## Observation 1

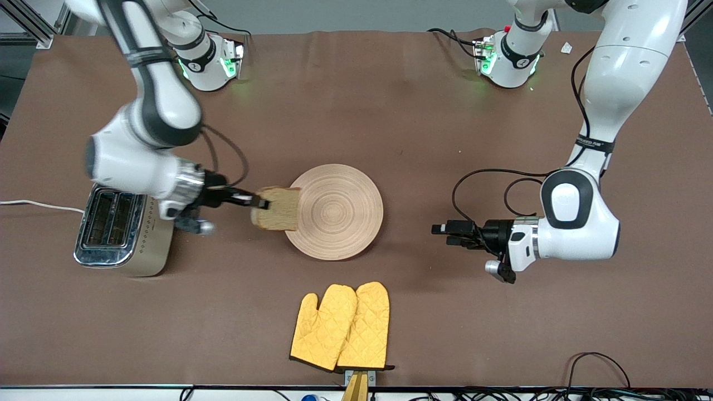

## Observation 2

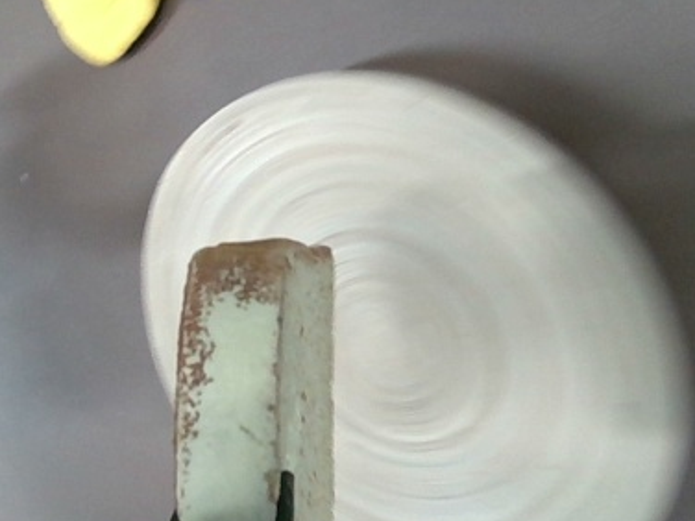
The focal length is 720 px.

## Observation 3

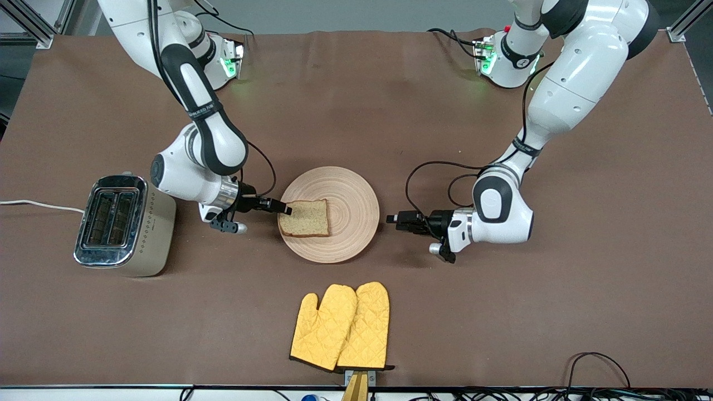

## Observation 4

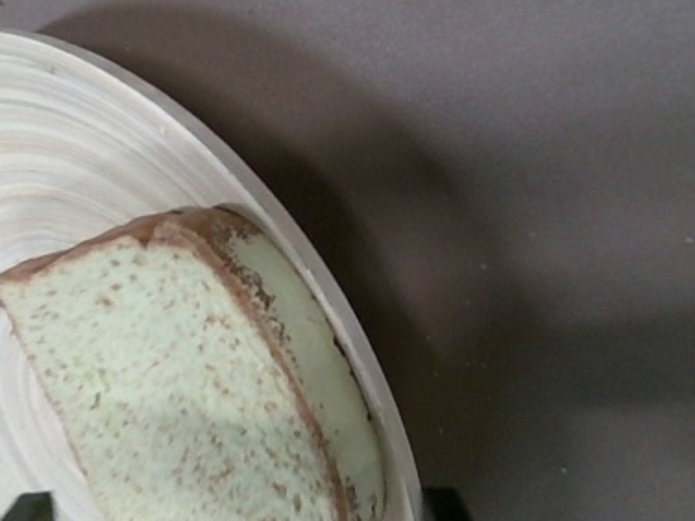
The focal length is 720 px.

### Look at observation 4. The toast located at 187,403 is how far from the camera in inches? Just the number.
7.5

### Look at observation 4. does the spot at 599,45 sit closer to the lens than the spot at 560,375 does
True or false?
true

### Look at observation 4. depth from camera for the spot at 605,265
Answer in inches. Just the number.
7.1

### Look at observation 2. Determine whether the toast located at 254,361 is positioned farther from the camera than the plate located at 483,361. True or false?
false

